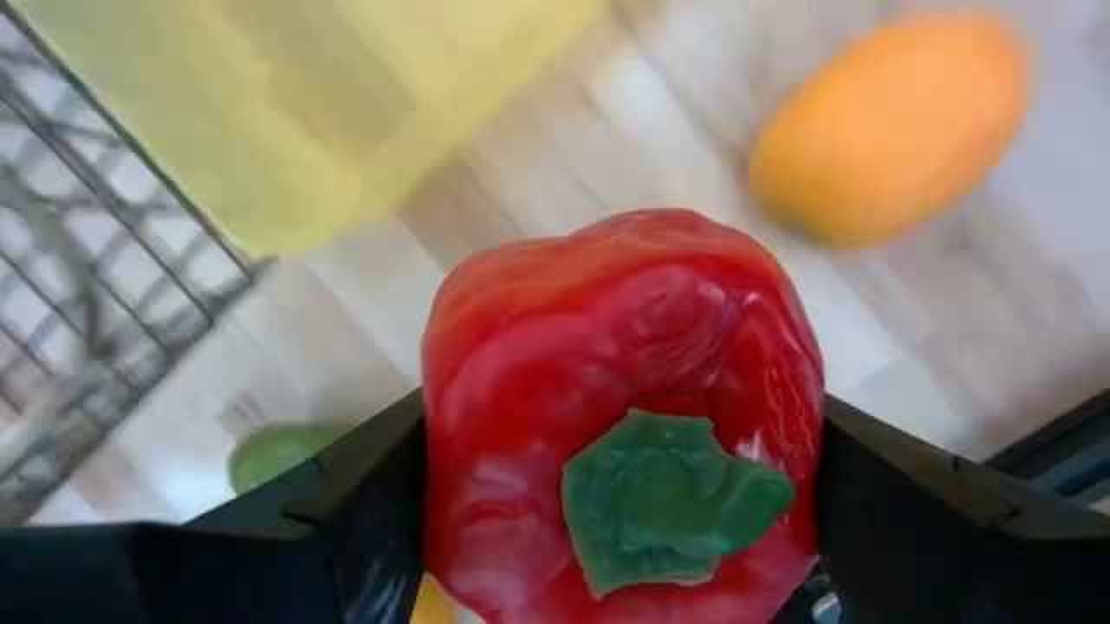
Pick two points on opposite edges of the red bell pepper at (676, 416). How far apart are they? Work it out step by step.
True size ≈ 5.7 cm
Opposite edges: (427, 416), (819, 416)
Size in the image = 819 − 427 = 392 px
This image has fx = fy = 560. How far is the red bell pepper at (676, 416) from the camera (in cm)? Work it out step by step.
Depth = focal length × true size ÷ size in the image = 560 × 5.7 ÷ 392 = 8.1 cm
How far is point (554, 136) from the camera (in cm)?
21.2
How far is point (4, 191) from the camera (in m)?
0.245
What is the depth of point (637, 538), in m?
0.077
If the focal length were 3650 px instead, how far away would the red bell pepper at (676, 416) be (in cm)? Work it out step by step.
Depth = focal length × true size ÷ size in the image = 3650 × 5.7 ÷ 392 = 53.1 cm
